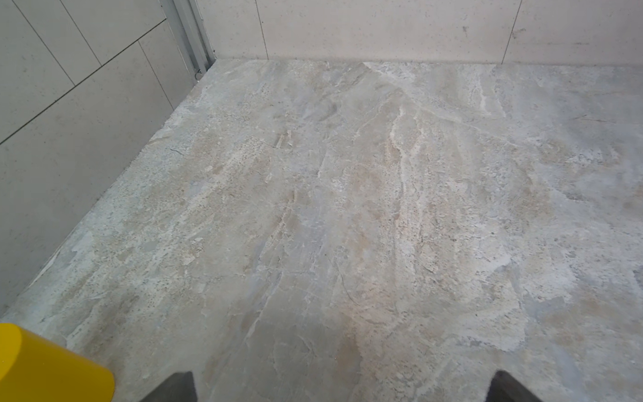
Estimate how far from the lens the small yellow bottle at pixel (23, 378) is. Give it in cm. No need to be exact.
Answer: Around 12 centimeters
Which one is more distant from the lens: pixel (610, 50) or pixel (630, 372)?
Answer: Pixel (610, 50)
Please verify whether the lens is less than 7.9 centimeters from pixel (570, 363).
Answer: No
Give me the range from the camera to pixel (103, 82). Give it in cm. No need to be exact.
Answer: Around 32 centimeters
